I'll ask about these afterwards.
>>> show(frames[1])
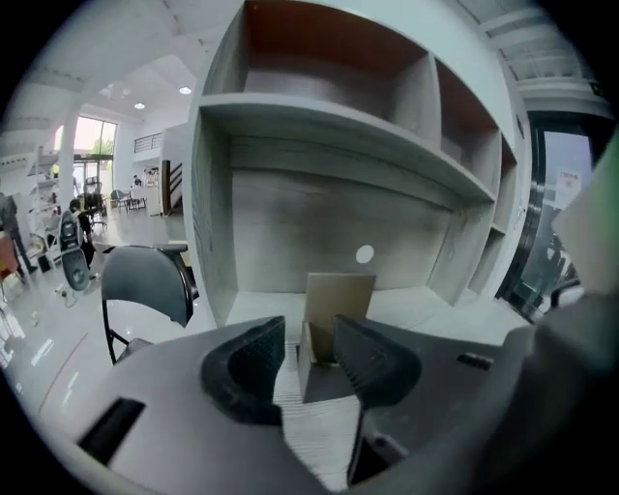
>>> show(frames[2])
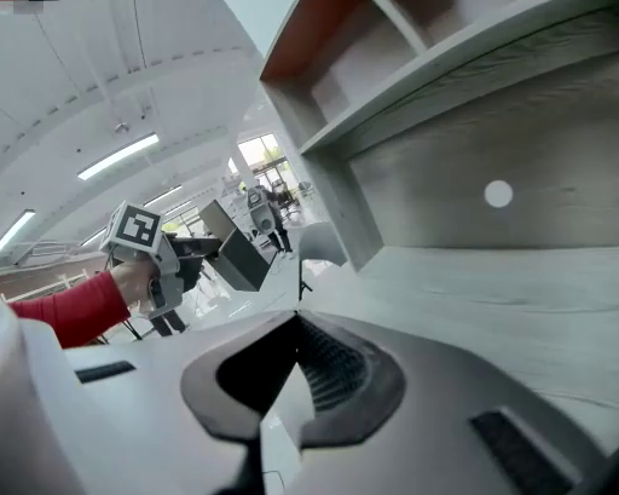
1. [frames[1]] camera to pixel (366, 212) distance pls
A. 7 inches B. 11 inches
B. 11 inches
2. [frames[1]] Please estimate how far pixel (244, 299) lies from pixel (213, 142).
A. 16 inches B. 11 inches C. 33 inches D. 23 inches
B. 11 inches
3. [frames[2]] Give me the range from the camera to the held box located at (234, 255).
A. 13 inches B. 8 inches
A. 13 inches
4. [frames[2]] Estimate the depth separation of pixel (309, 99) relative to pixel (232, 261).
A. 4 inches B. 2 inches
B. 2 inches
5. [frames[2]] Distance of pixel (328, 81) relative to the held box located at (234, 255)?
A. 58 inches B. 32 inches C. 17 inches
C. 17 inches
